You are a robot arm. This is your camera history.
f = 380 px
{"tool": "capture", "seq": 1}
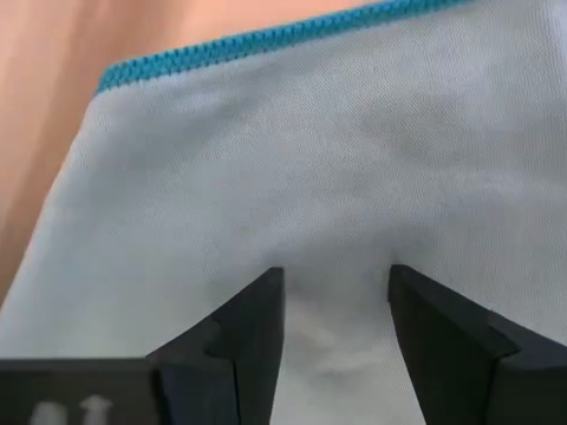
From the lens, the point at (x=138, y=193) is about 11.0 cm away.
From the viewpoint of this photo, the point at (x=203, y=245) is 11.2 cm away.
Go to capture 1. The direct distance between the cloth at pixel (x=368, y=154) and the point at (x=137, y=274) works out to 7.6 cm.
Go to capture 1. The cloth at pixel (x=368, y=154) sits 10.2 cm from the camera.
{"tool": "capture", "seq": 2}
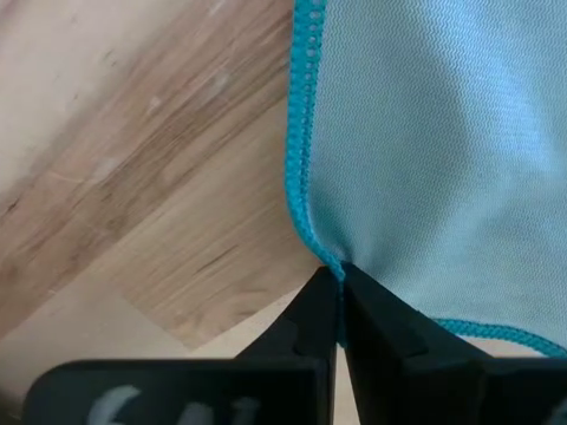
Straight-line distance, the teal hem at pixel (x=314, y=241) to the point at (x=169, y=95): 4.9 cm.
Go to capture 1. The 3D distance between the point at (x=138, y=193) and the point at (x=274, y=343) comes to 5.8 cm.
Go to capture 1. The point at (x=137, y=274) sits 11.5 cm from the camera.
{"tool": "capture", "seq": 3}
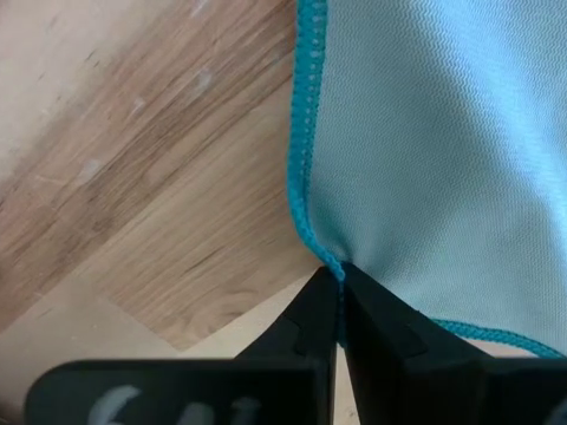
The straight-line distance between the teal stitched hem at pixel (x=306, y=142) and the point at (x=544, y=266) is 7.4 cm.
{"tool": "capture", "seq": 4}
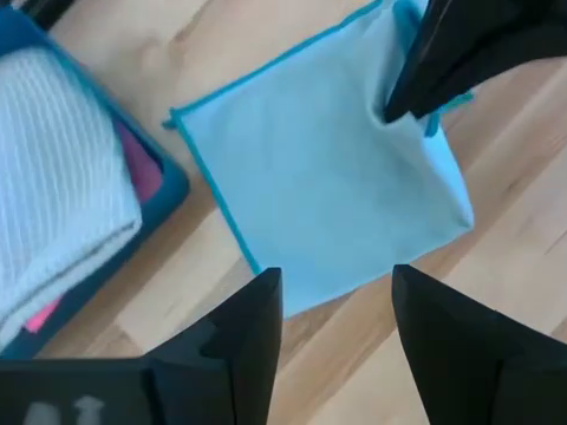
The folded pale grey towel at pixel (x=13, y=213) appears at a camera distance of 27.0 cm.
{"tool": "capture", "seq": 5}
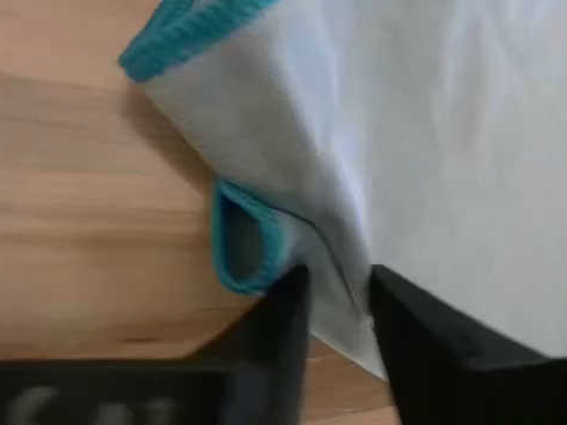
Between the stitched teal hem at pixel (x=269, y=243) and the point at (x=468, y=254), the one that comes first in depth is the stitched teal hem at pixel (x=269, y=243).
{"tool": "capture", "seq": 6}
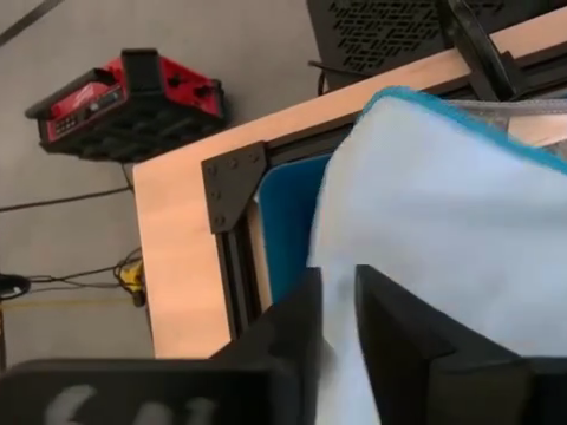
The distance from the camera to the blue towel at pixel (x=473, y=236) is 15.6 cm.
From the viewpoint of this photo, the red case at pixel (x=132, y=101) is 109.1 cm away.
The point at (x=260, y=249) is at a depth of 30.2 cm.
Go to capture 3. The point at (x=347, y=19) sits 8.0 cm from the camera.
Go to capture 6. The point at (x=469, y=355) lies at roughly 5.7 cm from the camera.
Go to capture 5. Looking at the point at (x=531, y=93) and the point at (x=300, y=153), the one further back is the point at (x=531, y=93).
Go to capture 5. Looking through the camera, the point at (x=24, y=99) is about 8.8 cm away.
